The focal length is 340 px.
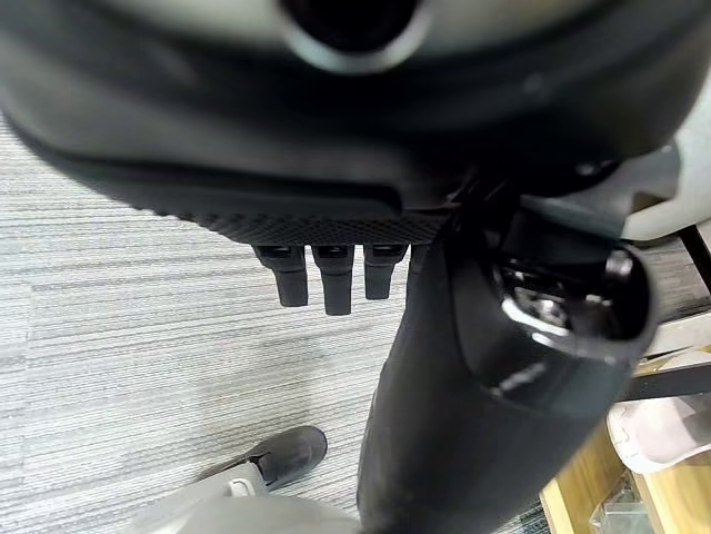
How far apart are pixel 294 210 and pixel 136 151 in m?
0.028

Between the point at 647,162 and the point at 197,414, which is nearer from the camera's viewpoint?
the point at 647,162

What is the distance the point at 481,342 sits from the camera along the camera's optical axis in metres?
0.061

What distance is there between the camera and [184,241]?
568 millimetres

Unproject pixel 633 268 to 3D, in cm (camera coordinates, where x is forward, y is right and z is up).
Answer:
(6.1, 4.8, 0.2)

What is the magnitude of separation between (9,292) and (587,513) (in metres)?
0.957

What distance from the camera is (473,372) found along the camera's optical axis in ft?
0.205

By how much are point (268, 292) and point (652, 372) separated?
0.553 m

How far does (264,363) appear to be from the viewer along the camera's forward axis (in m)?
0.557

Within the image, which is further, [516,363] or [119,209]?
[119,209]

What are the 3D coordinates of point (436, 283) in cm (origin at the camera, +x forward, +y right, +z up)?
(6.9, 1.3, 0.0)

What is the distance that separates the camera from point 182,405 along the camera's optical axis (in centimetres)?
51.1

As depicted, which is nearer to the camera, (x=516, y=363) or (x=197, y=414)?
(x=516, y=363)

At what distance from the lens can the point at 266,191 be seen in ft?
0.209

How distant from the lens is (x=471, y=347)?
6.2 centimetres

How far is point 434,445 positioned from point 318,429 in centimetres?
53.0

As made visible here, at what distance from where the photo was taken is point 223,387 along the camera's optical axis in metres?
0.532

